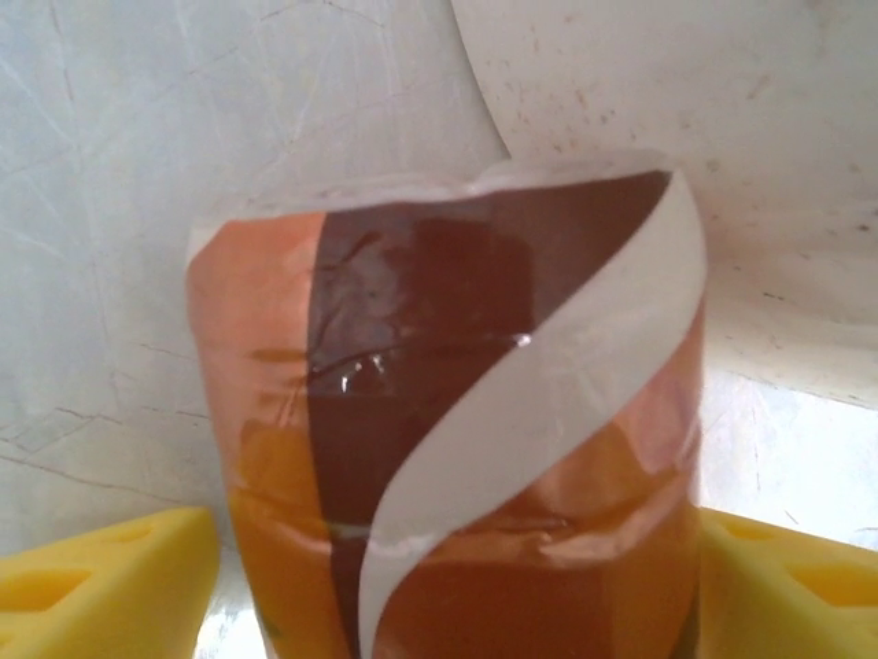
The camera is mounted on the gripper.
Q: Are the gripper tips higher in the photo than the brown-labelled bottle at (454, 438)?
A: no
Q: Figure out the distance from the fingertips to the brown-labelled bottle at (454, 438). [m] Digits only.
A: 0.056
